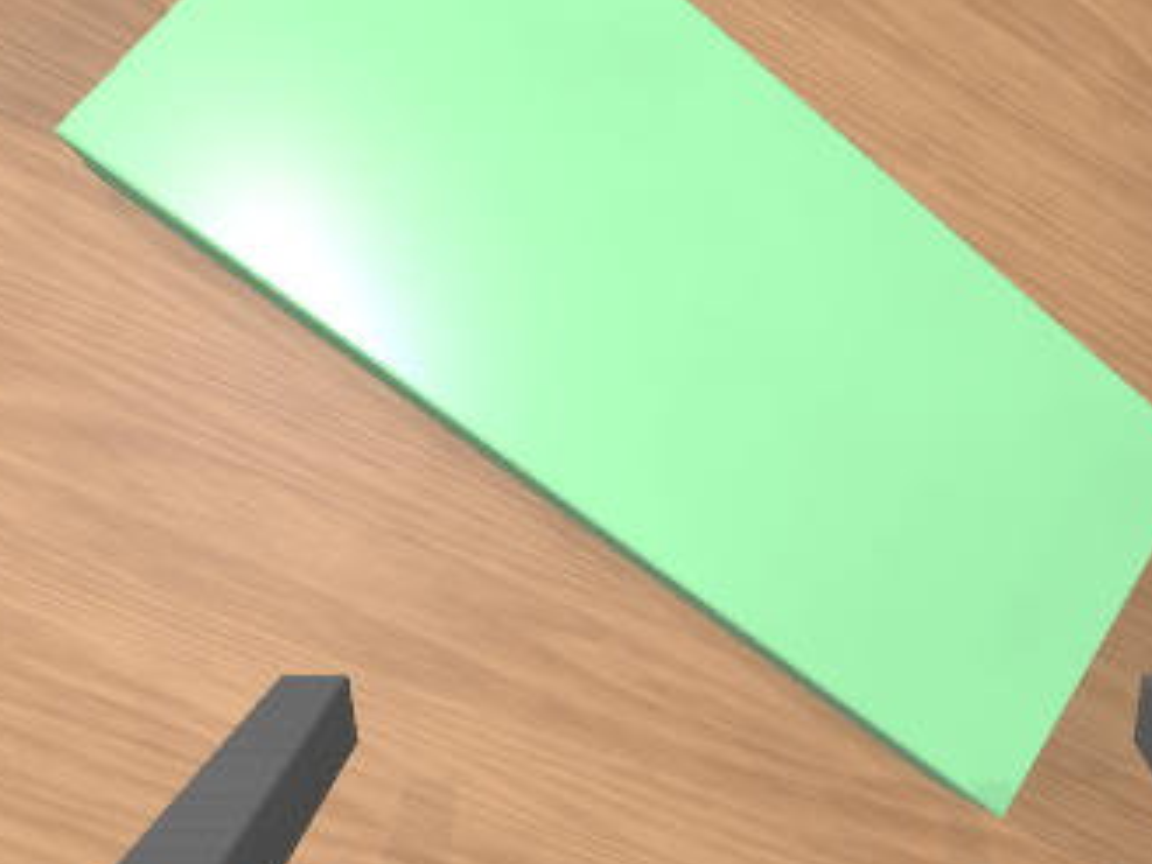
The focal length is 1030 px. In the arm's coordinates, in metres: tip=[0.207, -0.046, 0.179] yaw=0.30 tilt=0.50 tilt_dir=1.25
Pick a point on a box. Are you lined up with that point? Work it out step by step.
Box: at (649, 285)
Going straight down, the gripper lands at: (595, 619)
Gap right in the picture: about 0.005 m
Gap up in the picture: about 0.068 m
Picture right, in the arm's axes = (cos(yaw), sin(yaw)) = (cos(0.30), sin(0.30)) = (0.955, 0.296)
Picture up, in the arm's axes = (-sin(yaw), cos(yaw)) = (-0.296, 0.955)
Move = gap right * picture right + gap up * picture up = 0.005 * (0.955, 0.296) + 0.068 * (-0.296, 0.955) = (-0.015, 0.066) m
Target = tip + move = (0.207, -0.046) + (-0.015, 0.066) = (0.192, 0.020) m
Distance to move = sqrt((-0.015)^2 + 0.066^2) = 0.068 m
Lined up (within 0.02 m)? 0.068 >= 0.02, so no
